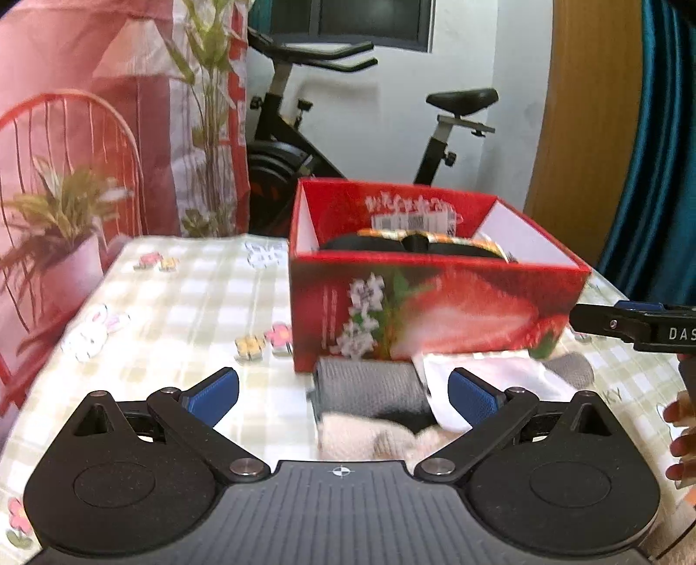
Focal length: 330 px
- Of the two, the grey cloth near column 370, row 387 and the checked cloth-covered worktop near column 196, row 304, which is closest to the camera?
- The grey cloth
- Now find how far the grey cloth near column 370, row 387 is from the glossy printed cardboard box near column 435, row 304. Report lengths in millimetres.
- 90 mm
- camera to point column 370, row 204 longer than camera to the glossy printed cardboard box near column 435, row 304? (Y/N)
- Y
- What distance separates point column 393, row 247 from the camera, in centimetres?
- 36.3 cm
